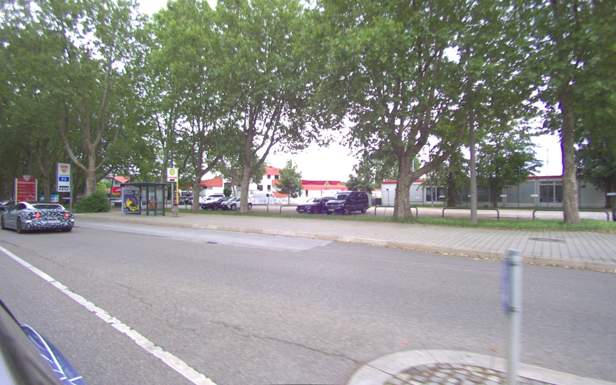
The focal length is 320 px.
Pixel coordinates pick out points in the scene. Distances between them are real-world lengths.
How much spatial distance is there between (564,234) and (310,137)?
22.2 m

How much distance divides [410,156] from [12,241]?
61.1 feet

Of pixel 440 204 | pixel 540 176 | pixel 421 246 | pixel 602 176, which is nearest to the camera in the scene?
pixel 421 246

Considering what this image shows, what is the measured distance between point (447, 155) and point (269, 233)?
40.1 ft

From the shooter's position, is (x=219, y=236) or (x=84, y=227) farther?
(x=84, y=227)

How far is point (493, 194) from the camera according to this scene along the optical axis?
34760 millimetres

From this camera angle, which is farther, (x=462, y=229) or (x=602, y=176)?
(x=602, y=176)

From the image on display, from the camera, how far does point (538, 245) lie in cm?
926

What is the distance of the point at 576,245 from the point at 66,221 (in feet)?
61.5

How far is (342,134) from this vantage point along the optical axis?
20690 millimetres

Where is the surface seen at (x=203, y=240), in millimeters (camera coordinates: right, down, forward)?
(-3652, 1761, 11719)

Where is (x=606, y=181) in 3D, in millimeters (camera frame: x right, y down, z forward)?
(26092, -808, 27547)

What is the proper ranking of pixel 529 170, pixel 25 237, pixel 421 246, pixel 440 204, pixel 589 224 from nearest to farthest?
pixel 421 246
pixel 25 237
pixel 589 224
pixel 529 170
pixel 440 204

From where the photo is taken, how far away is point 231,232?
14.1 metres

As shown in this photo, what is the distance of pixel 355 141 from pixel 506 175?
20.2 m

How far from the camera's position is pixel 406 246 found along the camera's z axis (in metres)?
10.1

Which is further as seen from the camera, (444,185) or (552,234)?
(444,185)

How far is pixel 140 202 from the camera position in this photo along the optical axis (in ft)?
85.0

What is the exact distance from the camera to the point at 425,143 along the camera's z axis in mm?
19600

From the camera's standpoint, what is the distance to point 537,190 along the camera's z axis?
114ft

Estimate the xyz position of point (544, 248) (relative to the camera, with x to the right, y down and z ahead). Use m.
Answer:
(6.48, 1.50, 8.61)

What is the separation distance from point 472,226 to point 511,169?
20.4 meters

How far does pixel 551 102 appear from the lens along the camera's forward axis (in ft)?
44.6
